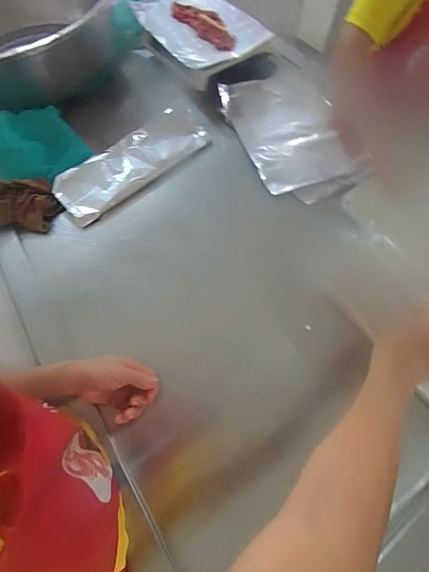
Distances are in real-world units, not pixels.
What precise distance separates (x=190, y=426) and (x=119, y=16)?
117.1 cm

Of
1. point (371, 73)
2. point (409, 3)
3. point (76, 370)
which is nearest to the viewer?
point (76, 370)

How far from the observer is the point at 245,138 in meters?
0.760

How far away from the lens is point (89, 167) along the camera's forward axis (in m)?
0.692

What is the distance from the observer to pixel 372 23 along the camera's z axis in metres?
0.658

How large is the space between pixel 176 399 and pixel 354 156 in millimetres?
783

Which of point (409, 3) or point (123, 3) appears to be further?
point (123, 3)

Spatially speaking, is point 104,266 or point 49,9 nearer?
point 104,266

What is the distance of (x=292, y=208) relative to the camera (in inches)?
27.48

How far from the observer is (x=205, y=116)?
2.552 ft

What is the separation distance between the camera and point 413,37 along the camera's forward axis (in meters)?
0.676

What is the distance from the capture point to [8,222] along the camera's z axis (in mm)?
642

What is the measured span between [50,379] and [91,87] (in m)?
0.843

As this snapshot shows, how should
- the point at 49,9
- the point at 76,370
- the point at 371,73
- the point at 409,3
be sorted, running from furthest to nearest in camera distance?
the point at 49,9 → the point at 371,73 → the point at 409,3 → the point at 76,370

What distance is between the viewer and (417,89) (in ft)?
2.510

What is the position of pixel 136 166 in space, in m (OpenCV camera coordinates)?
(-0.192, -0.297, 0.698)

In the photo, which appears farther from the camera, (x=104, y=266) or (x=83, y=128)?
(x=83, y=128)

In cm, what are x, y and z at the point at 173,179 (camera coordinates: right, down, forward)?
(-10.3, -27.2, 72.2)

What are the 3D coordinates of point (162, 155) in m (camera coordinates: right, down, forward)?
(-0.132, -0.338, 0.725)

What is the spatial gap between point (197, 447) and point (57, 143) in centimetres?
82.8

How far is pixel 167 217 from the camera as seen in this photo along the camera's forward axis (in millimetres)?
701

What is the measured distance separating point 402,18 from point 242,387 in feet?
3.119

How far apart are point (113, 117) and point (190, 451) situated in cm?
102.3
